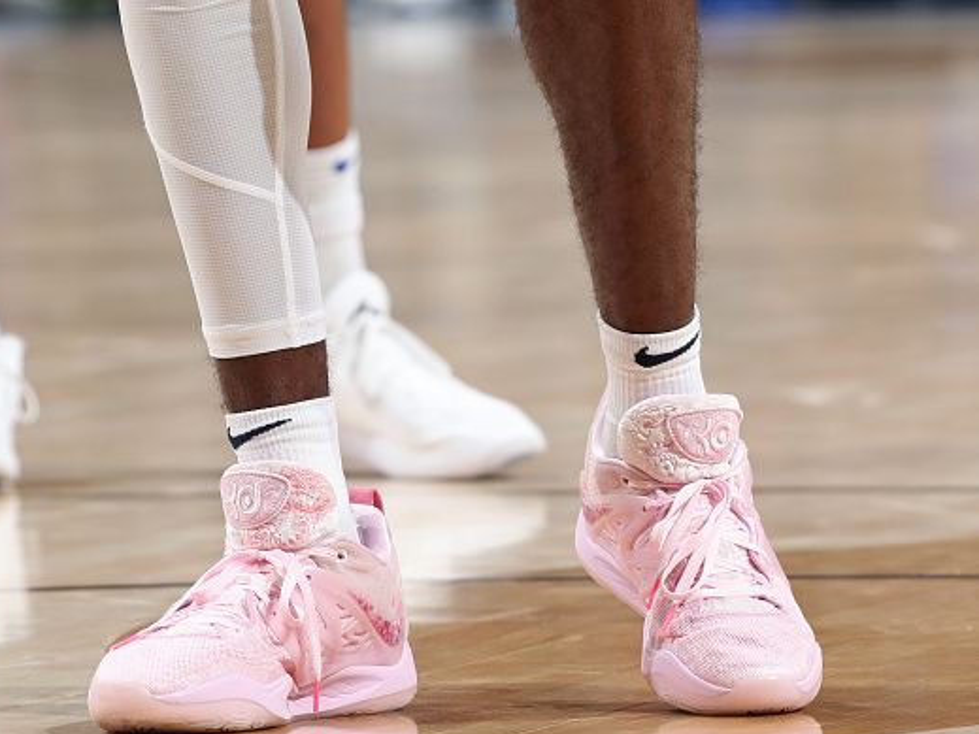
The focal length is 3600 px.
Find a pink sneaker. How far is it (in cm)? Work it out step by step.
Position in the image: (270, 621)
Endpoints: (108, 731), (391, 542)
Size in the image = sqrt((391 - 108)^2 + (731 - 542)^2) = 340 px
Physical size ≈ 21.6 cm
Distance from the camera = focal length * physical size / size in the image = 3600 * 21.6 / 340 = 228.7 cm
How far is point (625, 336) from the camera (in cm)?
237.4
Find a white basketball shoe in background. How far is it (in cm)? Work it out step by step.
Position in the image: (412, 397)
Endpoints: (327, 317), (491, 472)
Size in the image = sqrt((491 - 327)^2 + (472 - 317)^2) = 226 px
Physical size ≈ 19.6 cm
Distance from the camera = focal length * physical size / size in the image = 3600 * 19.6 / 226 = 312.2 cm
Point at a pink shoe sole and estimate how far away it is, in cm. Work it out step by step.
Position in the image: (248, 702)
Endpoints: (93, 717), (414, 687)
Size in the image = sqrt((414 - 93)^2 + (717 - 687)^2) = 322 px
Physical size ≈ 20.0 cm
Distance from the camera = focal length * physical size / size in the image = 3600 * 20.0 / 322 = 223.6 cm
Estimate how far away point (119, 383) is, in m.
3.63
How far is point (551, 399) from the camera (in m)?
3.45
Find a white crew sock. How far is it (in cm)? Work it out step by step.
Position in the image: (336, 208)
Endpoints: (327, 295), (334, 144)
Size in the image = sqrt((334 - 327)^2 + (295 - 144)^2) = 151 px
Physical size ≈ 13.1 cm
Distance from the camera = focal length * physical size / size in the image = 3600 * 13.1 / 151 = 312.3 cm
